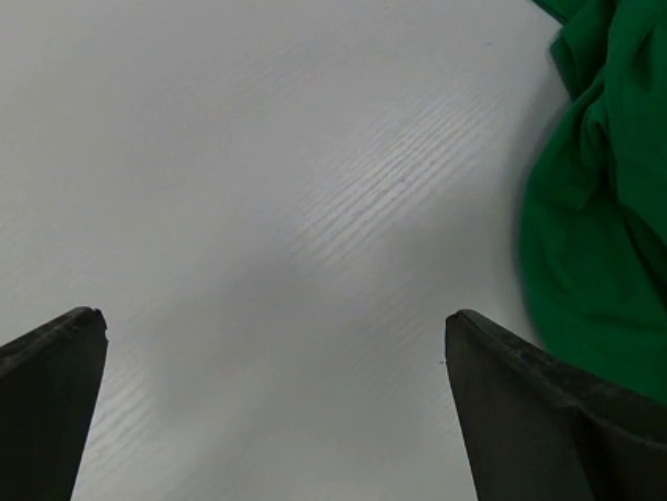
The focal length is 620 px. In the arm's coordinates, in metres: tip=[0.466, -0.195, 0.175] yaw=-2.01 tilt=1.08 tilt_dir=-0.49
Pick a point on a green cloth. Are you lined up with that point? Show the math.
Green cloth: at (659, 242)
Spot straight below the gripper: (255, 341)
Gap right in the picture ≈ 0.190 m
Gap up in the picture ≈ 0.045 m
Picture right, in the arm's axes = (cos(yaw), sin(yaw)) = (cos(-2.01), sin(-2.01)) = (-0.425, -0.905)
Picture up, in the arm's axes = (-sin(yaw), cos(yaw)) = (0.905, -0.425)
Move = gap right · picture right + gap up · picture up = 0.190 · (-0.425, -0.905) + 0.045 · (0.905, -0.425) = (-0.040, -0.191) m
New position = tip + move = (0.466, -0.195) + (-0.040, -0.191) = (0.426, -0.386) m
Distance to move = √((-0.040)² + (-0.191)²) = 0.195 m
Lined up (within 0.02 m)? 0.195 ≥ 0.02, so no
